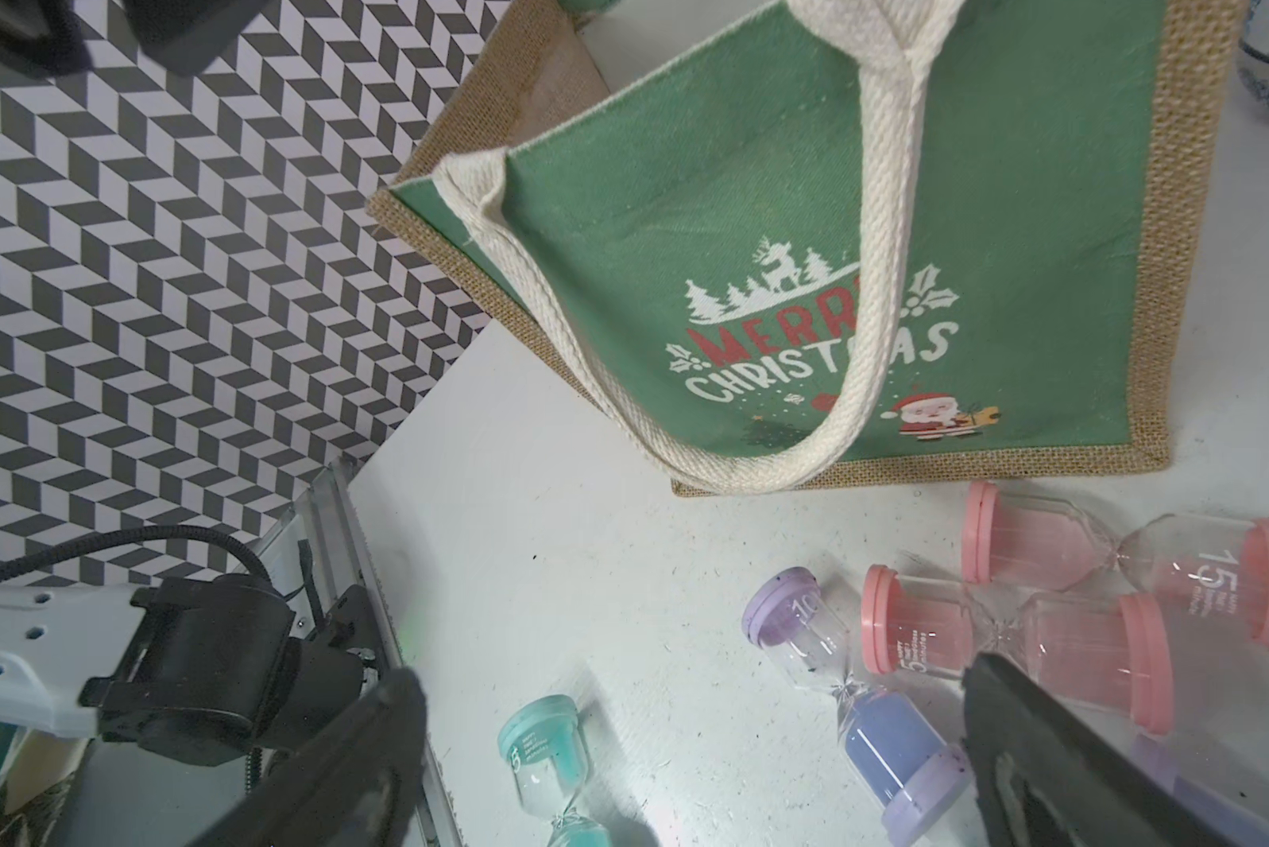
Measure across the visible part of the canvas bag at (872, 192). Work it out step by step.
Actual size ≈ 24.7 cm
Edges: (380, 192), (1203, 192)
Apparent size = 1203 - 380 = 823 px
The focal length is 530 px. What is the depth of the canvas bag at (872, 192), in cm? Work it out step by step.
Depth = focal length · actual size / apparent size = 530 · 24.7 / 823 = 15.9 cm
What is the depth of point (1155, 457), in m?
0.240
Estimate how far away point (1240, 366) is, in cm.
24.9
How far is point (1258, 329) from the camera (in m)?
0.254
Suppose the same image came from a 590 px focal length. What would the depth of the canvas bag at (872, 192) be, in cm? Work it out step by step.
Depth = focal length · actual size / apparent size = 590 · 24.7 / 823 = 17.7 cm
